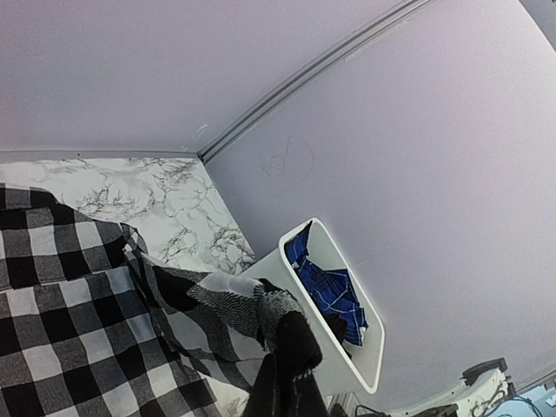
Determine whether the point at (106, 230) is positioned at a distance of less than 600 millimetres from the camera. (yes/no)
Answer:
Yes.
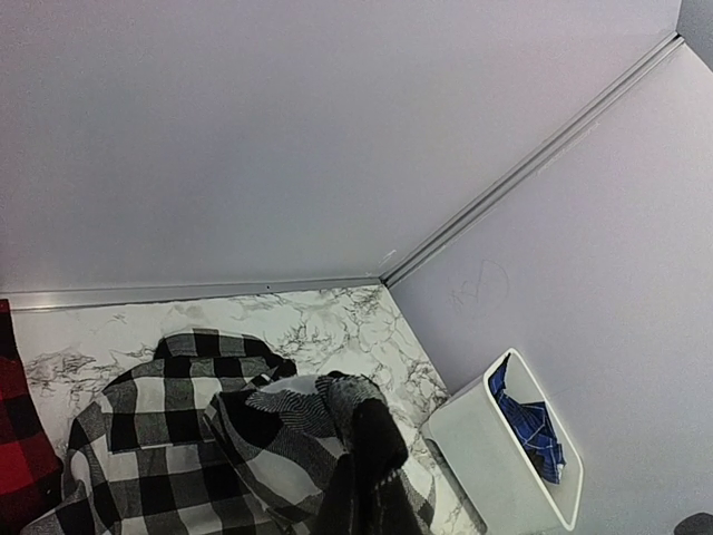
Determine whether the point at (601, 353) is positioned at a distance of less than 400 millimetres from the camera. (yes/no)
Answer:
No.
